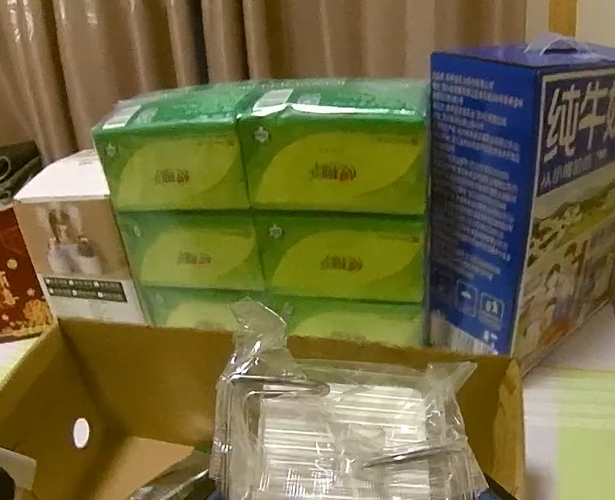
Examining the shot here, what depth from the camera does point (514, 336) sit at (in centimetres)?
40.4

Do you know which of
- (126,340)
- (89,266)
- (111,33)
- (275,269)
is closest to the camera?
(126,340)

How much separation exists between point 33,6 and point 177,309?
1284 mm

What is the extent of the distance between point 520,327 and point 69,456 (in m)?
0.38

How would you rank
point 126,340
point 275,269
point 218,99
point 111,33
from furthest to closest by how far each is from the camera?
point 111,33 > point 275,269 > point 218,99 > point 126,340

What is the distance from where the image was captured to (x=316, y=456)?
11.9 cm

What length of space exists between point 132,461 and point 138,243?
0.19 metres

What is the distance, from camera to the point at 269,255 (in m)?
0.44

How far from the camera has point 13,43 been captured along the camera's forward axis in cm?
134.9

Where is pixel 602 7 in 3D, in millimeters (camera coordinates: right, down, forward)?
(363, -334, 567)

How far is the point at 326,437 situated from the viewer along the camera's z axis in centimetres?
12.2

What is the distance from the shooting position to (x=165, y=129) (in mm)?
397

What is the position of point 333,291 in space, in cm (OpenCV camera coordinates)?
(2.2, 3.4, 44.1)

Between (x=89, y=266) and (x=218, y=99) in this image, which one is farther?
(x=89, y=266)

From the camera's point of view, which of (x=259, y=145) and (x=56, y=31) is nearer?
(x=259, y=145)

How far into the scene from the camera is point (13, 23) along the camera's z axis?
1.32 meters

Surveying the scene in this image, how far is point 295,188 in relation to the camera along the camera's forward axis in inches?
15.75

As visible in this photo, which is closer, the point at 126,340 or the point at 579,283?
the point at 126,340

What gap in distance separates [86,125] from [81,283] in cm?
112.4

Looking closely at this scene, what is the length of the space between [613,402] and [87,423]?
18.25 inches

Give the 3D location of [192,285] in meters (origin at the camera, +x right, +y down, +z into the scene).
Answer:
(-0.104, 0.030, 0.478)

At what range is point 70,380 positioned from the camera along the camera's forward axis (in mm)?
388

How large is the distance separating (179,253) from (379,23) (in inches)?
38.10
